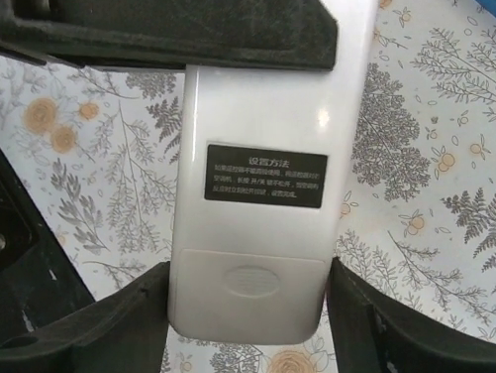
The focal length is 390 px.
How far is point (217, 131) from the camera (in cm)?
11.3
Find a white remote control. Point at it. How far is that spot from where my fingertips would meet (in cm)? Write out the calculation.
Where the fingertips would meet: pixel (250, 271), depth ≈ 14.9 cm
White remote control: pixel (267, 138), depth ≈ 11.4 cm
Ahead = object depth − fingertip depth = 11.4 − 14.9 = -3.5 cm
Right of the fingertips ≈ 0.5 cm
Down from the fingertips ≈ -4.4 cm
Total distance = √(ahead² + right² + down²) = √((-3.5)² + 0.5² + (-4.4)²) = 5.6 cm
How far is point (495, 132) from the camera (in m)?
0.32
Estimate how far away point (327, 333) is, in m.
0.32
